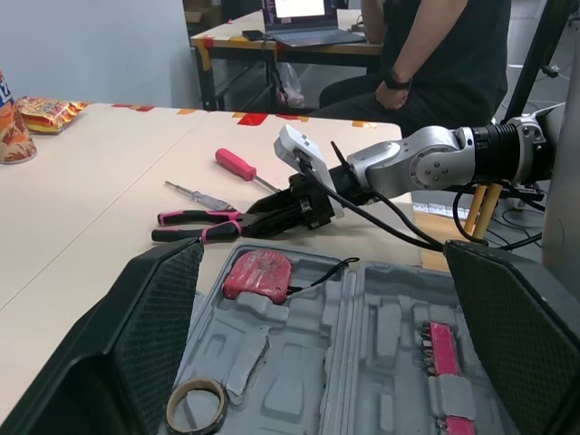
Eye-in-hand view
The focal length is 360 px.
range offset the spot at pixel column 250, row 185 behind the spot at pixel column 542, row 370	17in
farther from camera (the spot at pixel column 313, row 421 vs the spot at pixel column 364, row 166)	The spot at pixel column 364, row 166
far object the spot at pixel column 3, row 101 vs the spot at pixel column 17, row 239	The spot at pixel column 3, row 101
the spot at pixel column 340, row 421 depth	9in
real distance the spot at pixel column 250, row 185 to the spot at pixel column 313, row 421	13in
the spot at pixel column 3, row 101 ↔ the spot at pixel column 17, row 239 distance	10in
